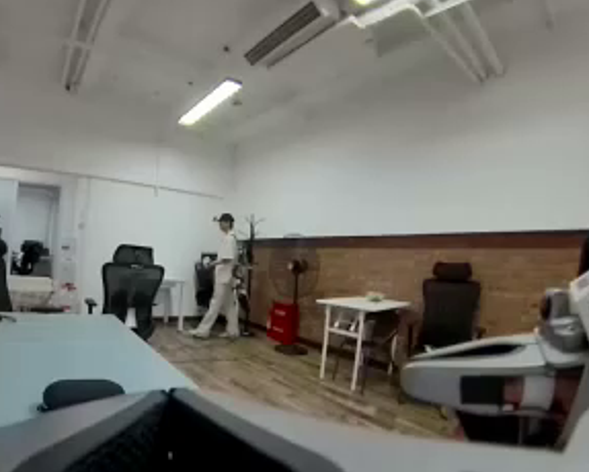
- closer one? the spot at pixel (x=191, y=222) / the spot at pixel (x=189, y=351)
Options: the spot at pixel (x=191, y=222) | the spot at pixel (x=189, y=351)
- the spot at pixel (x=189, y=351)
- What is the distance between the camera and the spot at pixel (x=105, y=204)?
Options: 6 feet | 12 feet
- 12 feet
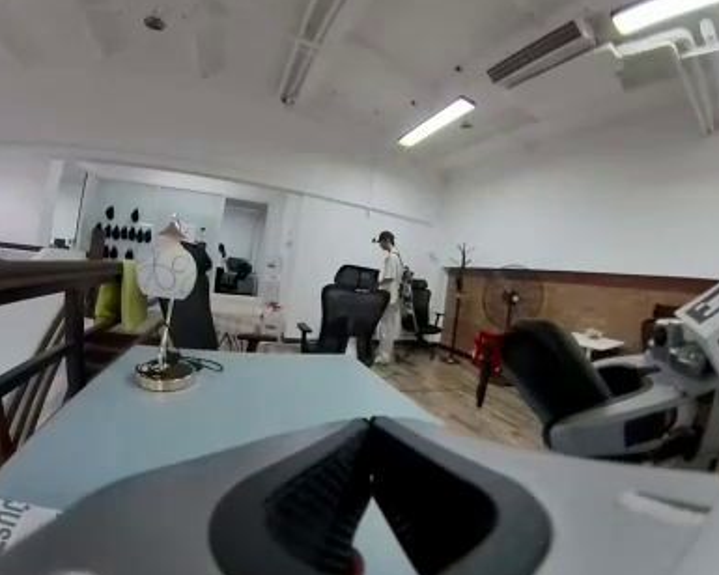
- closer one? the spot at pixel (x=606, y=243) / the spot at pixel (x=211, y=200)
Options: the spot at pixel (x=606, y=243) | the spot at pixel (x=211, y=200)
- the spot at pixel (x=606, y=243)
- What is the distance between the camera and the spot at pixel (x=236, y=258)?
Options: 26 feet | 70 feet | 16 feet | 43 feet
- 16 feet
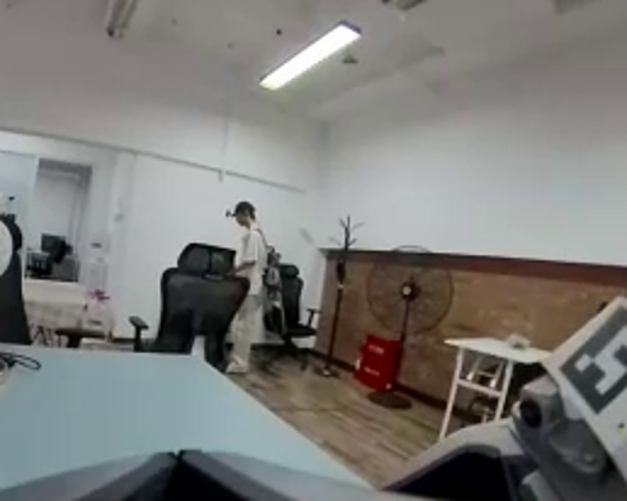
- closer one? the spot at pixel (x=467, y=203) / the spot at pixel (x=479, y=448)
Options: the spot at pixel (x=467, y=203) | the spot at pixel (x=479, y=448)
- the spot at pixel (x=479, y=448)
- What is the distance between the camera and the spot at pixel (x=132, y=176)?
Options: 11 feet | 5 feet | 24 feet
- 11 feet
